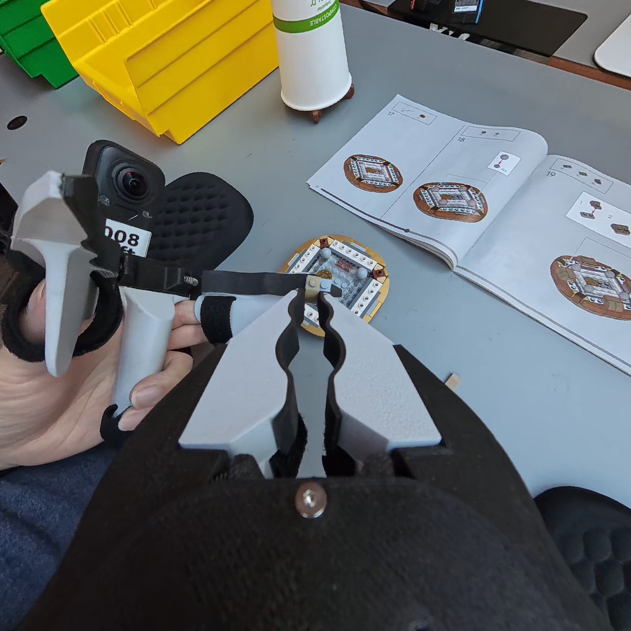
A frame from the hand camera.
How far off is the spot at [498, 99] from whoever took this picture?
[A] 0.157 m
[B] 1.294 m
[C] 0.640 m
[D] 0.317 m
[D] 0.317 m
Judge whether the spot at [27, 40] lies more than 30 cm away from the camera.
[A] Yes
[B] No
[A] Yes
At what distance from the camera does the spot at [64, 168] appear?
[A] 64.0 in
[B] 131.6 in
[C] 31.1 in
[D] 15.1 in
[D] 15.1 in
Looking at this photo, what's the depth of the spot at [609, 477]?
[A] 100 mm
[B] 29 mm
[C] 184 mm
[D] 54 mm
[C] 184 mm
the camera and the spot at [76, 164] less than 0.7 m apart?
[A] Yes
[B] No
[A] Yes
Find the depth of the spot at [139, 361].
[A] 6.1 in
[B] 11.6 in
[A] 6.1 in
